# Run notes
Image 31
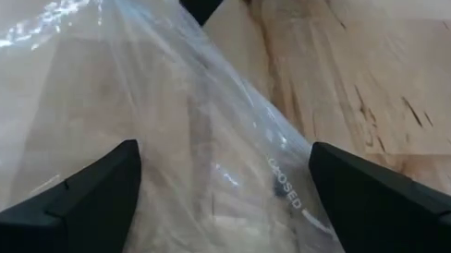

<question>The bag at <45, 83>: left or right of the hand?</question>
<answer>left</answer>
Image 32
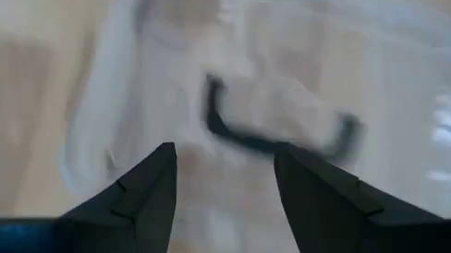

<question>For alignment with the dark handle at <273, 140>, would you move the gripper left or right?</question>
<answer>right</answer>
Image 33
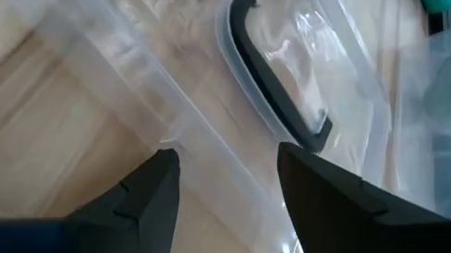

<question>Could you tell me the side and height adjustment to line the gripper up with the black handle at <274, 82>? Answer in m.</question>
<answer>right by 0.031 m / up by 0.011 m</answer>
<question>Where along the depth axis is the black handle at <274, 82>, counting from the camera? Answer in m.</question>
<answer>0.167 m</answer>
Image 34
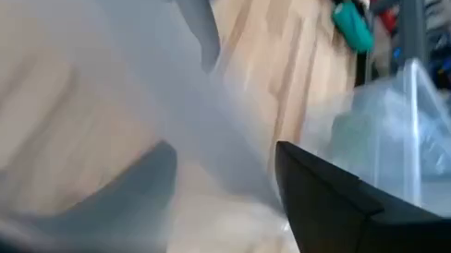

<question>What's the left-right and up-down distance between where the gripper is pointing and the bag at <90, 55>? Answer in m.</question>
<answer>left by 0.105 m / up by 0.008 m</answer>
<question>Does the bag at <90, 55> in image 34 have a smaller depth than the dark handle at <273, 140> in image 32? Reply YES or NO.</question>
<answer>NO</answer>
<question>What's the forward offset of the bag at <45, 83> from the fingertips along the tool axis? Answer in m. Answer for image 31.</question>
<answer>0.020 m</answer>
